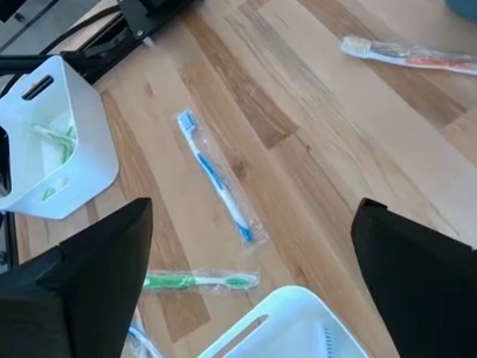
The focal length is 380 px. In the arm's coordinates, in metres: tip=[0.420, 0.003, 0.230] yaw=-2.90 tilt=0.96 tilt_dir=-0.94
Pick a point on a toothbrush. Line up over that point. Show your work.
Toothbrush: pixel (187, 123)
Spot straight below the gripper: (377, 306)
Gap right in the picture ~ -0.179 m
Gap up in the picture ~ 0.218 m
Picture right, in the arm's axes = (cos(yaw), sin(yaw)) = (cos(-2.90), sin(-2.90)) = (-0.971, -0.239)
Picture up, in the arm's axes = (-sin(yaw), cos(yaw)) = (0.239, -0.971)
Move = gap right * picture right + gap up * picture up = -0.179 * (-0.971, -0.239) + 0.218 * (0.239, -0.971) = (0.226, -0.169) m
New position = tip + move = (0.420, 0.003) + (0.226, -0.169) = (0.646, -0.166) m
Length of the move = sqrt(0.226**2 + (-0.169)**2) = 0.282 m
Lined up already (within 0.02 m)? 0.282 >= 0.02, so no
